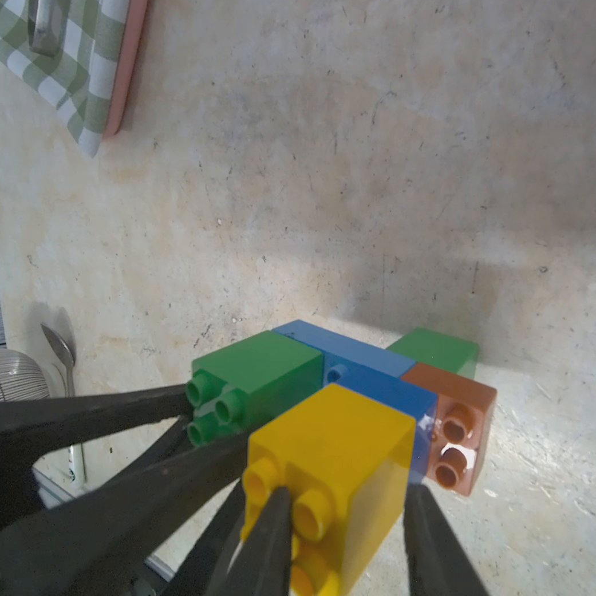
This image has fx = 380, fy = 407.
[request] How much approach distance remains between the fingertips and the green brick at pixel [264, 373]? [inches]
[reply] About 1.4 inches
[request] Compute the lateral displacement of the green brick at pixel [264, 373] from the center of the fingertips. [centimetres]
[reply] Left 3.0 centimetres
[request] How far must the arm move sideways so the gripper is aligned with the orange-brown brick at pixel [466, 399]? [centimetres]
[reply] Right 3.4 centimetres
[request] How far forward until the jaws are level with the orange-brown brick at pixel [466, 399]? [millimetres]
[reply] About 30 millimetres
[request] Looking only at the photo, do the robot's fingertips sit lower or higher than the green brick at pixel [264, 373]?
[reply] Lower
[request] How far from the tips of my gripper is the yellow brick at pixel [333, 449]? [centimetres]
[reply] About 1.4 centimetres
